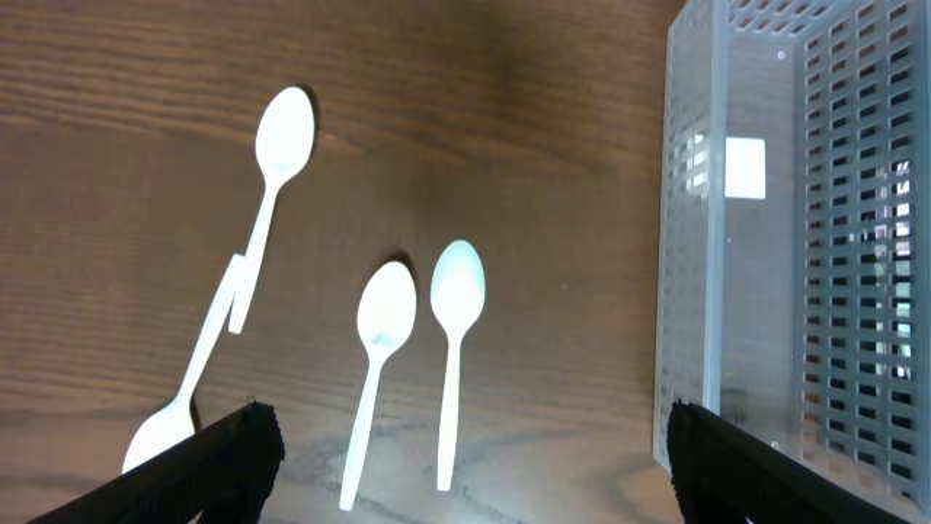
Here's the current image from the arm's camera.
To slide the white utensil @ column 166, row 428 away from the white spoon @ column 457, row 288, which way do I push it, right or left, from the camera's view? left
To touch the white utensil @ column 166, row 428 and then the white spoon @ column 457, row 288, should the gripper travel to the right or left? right
Treating the image as a 2D array with row 0 at the bottom, is the white utensil @ column 166, row 428 in a lower-numbered row than the white spoon @ column 457, row 288? yes
